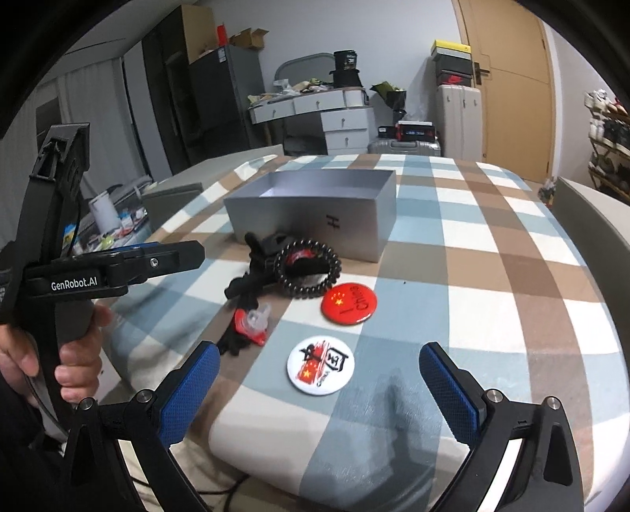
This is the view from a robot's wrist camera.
Relative to the camera, where is the red round badge? Axes are x right, y down, z forward; units are metres.
Answer: (0.021, 0.022, 0.182)
